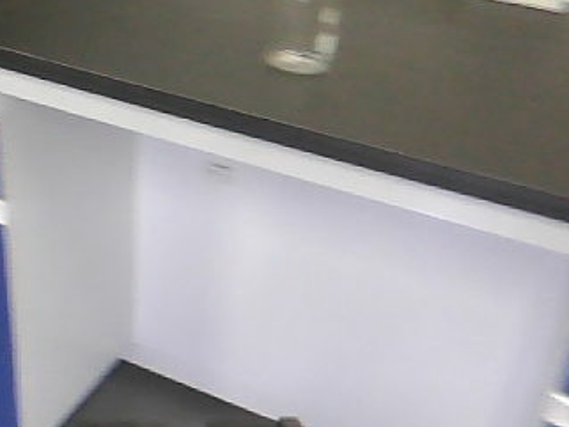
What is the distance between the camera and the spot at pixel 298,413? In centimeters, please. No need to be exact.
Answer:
144 cm
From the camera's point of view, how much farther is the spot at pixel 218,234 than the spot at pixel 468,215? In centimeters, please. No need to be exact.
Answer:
52 cm
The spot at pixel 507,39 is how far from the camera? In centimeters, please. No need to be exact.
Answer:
108 cm
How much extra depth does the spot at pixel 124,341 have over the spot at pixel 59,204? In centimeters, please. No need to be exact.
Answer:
32 cm
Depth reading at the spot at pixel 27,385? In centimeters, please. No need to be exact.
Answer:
120 cm
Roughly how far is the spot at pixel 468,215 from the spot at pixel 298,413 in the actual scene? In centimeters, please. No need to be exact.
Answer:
72 cm
